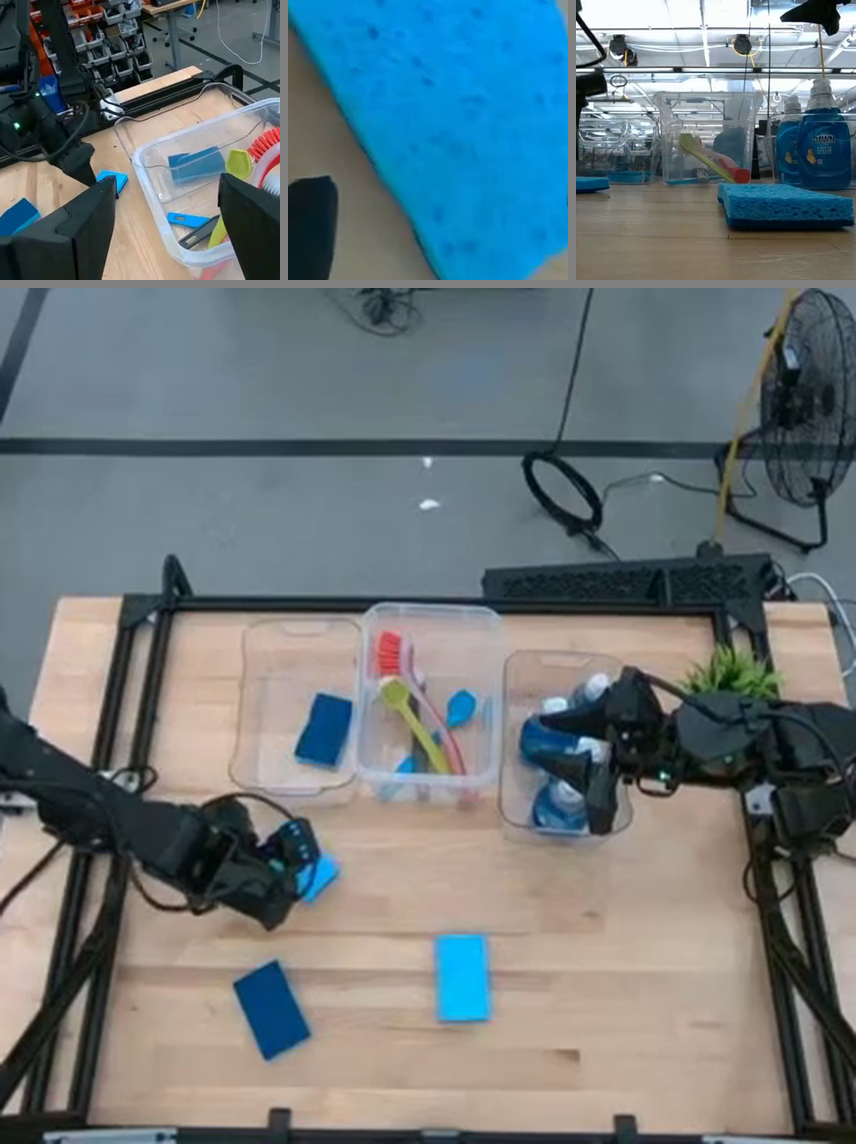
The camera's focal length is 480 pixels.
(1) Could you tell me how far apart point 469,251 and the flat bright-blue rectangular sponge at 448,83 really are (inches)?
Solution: 1.9
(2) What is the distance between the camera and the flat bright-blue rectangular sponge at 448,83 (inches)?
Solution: 4.8
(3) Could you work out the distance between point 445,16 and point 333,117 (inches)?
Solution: 1.6
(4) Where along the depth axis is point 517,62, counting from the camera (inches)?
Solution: 5.1
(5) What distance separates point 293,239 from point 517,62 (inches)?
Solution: 3.1
